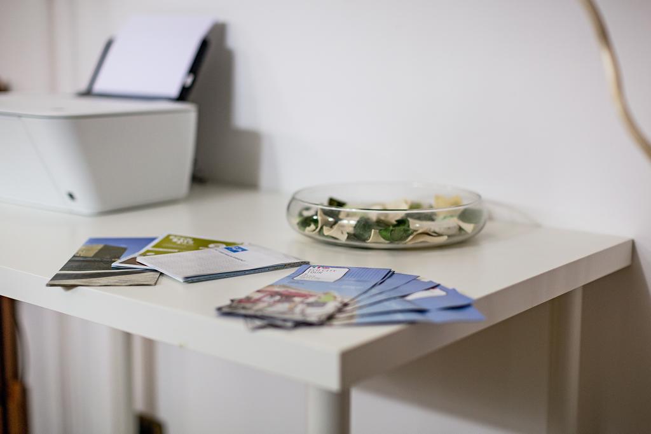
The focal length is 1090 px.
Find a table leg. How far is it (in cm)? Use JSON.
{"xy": [564, 361], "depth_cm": 159.3}
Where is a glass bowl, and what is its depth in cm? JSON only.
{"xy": [386, 215], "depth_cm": 148.8}
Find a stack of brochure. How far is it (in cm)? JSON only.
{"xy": [351, 298], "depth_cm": 125.8}
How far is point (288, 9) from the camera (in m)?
1.906
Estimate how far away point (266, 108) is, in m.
1.984
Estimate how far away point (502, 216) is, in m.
1.671
